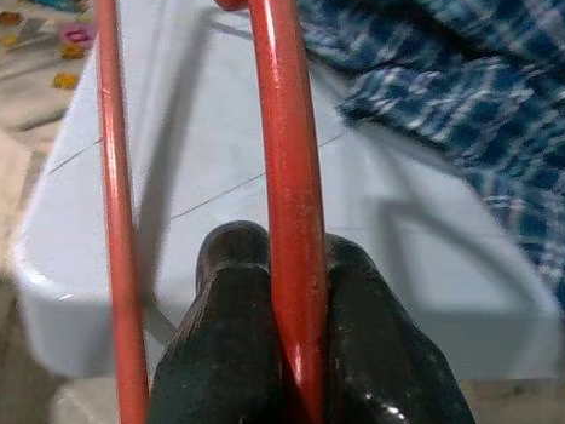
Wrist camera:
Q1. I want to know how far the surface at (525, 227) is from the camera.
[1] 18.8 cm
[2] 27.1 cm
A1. 1

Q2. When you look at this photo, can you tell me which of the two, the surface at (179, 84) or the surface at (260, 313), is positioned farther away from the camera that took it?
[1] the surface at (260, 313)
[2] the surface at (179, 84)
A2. 2

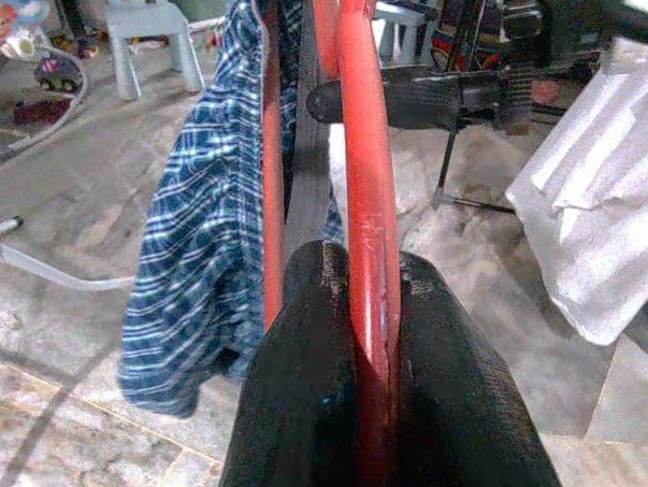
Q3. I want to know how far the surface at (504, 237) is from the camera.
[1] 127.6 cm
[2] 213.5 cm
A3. 1

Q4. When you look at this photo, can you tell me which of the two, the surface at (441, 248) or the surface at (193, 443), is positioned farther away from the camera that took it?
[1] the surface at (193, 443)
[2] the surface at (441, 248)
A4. 2

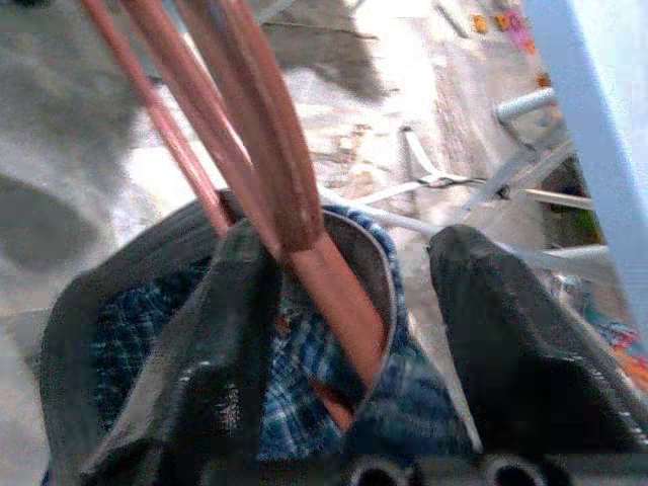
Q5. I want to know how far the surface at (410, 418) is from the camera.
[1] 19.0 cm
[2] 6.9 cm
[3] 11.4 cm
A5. 2

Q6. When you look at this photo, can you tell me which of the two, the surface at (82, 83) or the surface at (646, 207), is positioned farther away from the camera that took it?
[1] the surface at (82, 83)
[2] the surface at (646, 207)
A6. 1

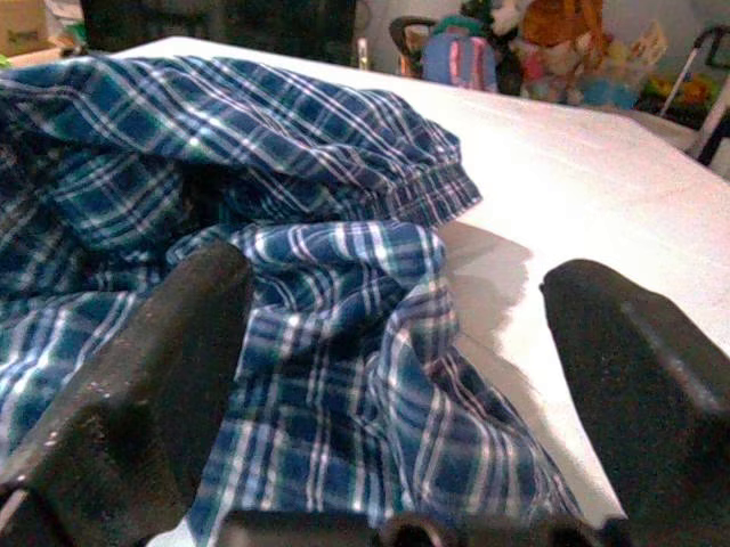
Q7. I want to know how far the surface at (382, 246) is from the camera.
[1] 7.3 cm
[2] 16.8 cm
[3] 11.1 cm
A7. 2

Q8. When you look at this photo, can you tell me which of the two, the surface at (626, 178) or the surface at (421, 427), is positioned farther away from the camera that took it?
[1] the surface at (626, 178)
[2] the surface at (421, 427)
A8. 1

